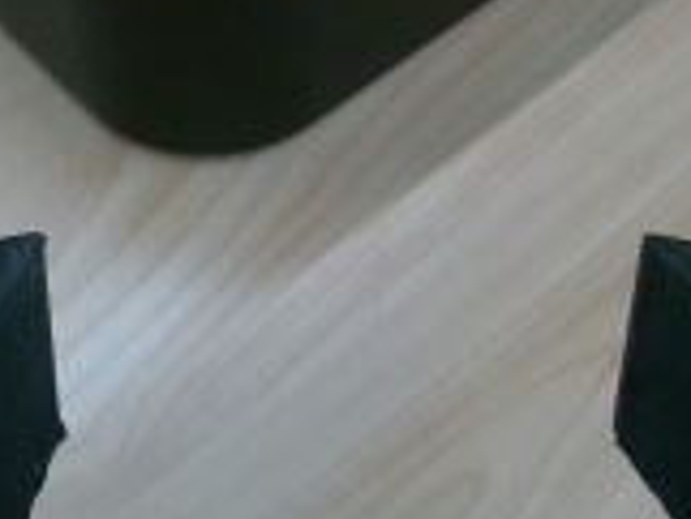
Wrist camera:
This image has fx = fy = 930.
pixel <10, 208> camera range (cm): 23.8
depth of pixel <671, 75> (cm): 28.0
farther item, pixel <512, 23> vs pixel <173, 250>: pixel <512, 23>
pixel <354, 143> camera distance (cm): 25.8
